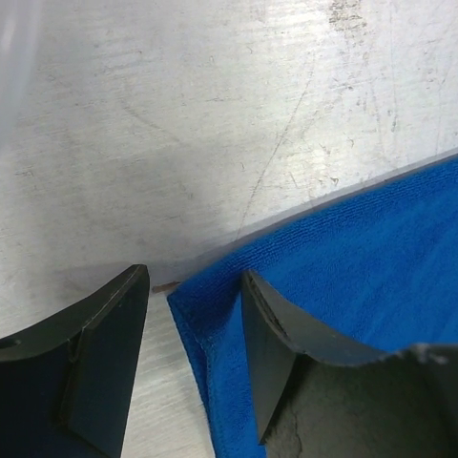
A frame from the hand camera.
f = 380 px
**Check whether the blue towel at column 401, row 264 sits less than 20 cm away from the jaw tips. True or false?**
true

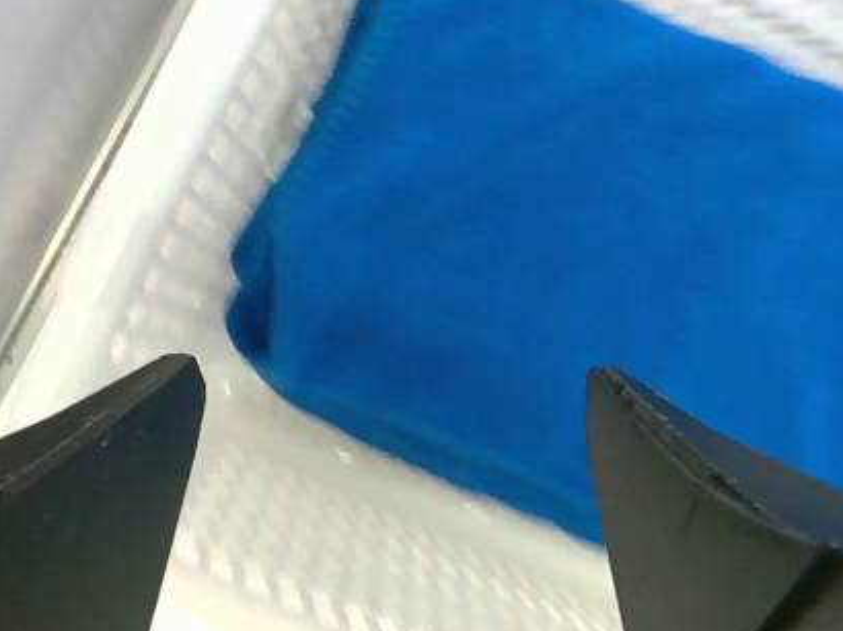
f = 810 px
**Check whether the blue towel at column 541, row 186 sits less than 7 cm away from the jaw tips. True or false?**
false

